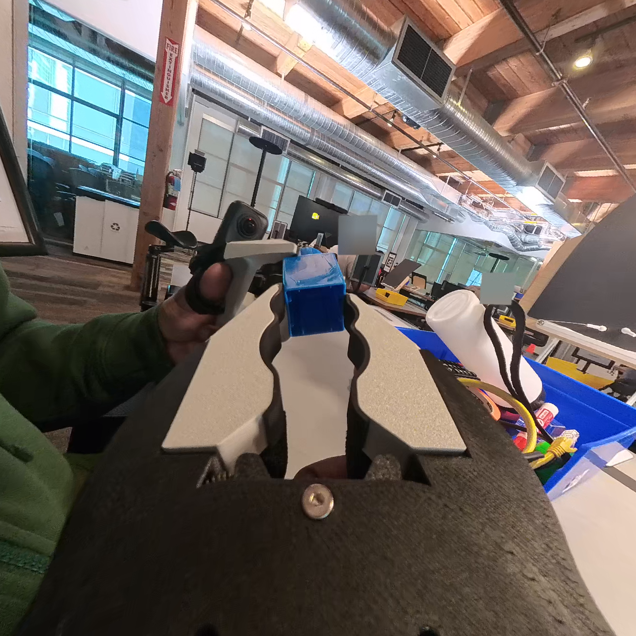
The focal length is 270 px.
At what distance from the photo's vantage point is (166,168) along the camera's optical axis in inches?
96.10

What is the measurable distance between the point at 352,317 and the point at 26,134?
179.10 inches

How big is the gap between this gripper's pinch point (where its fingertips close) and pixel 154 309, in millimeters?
186

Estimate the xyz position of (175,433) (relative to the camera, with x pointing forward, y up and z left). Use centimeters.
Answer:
(6.5, -2.8, 3.5)

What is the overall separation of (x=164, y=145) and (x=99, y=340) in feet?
9.399

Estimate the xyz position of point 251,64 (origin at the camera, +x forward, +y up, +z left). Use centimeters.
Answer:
(371.4, 353.0, 92.9)

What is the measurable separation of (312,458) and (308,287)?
0.568ft

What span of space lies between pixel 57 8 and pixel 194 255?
4779 mm

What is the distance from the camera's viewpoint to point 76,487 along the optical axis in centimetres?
18.9

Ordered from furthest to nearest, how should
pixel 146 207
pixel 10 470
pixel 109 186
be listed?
pixel 109 186 > pixel 146 207 > pixel 10 470

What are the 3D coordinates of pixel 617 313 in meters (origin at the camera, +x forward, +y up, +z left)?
(0.488, 0.008, -0.547)

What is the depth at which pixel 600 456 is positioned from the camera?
0.826 ft

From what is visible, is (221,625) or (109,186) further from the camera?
(109,186)

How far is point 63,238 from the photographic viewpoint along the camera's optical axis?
11.968 feet

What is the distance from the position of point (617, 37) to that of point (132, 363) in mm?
4232

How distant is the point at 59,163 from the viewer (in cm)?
362.3

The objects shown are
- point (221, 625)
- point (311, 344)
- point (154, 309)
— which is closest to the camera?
point (221, 625)

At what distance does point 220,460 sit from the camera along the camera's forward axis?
0.062m

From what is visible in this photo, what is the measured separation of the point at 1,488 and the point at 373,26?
323.9 cm

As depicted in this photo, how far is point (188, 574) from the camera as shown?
0.135ft

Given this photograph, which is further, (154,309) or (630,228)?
(630,228)

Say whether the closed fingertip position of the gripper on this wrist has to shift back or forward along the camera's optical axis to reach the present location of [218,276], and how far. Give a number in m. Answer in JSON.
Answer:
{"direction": "forward", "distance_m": 0.046}

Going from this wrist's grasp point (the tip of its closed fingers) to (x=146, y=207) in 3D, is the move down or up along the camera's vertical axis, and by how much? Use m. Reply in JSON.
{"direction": "up", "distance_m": 1.006}

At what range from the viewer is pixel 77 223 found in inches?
120.59

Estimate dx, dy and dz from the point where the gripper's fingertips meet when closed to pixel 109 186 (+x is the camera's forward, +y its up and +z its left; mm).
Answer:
(3810, 1930, 3100)

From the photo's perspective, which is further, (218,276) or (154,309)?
(154,309)

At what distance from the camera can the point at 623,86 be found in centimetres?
253.0
